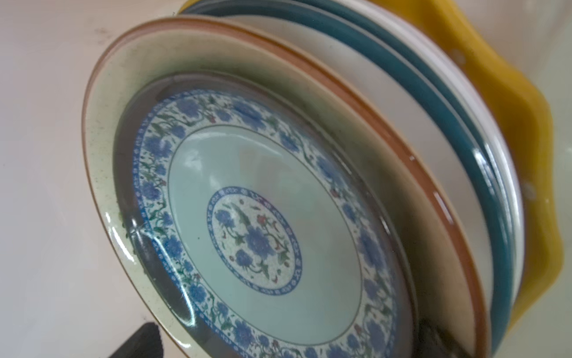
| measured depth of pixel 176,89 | 0.101 meters |
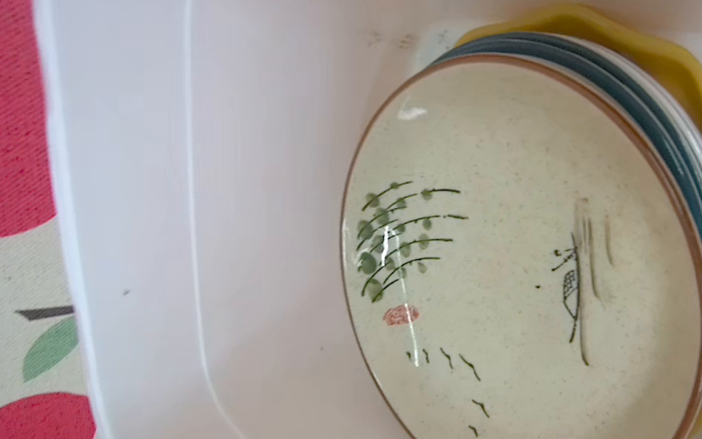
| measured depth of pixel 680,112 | 0.151 meters |
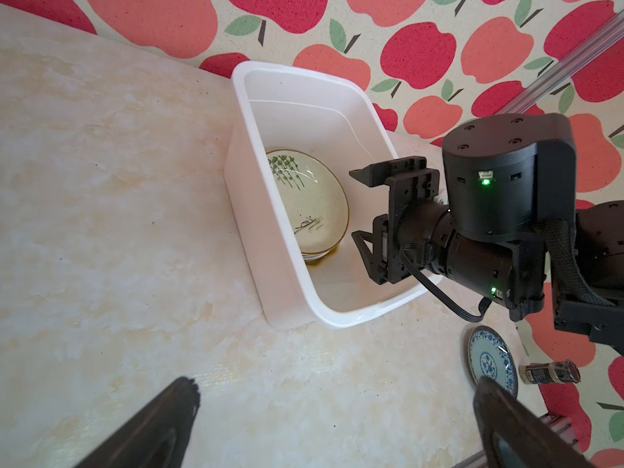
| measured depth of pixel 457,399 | 0.534 meters |
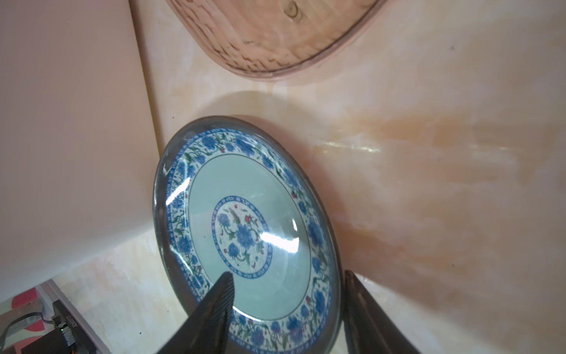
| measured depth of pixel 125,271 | 0.250 meters |
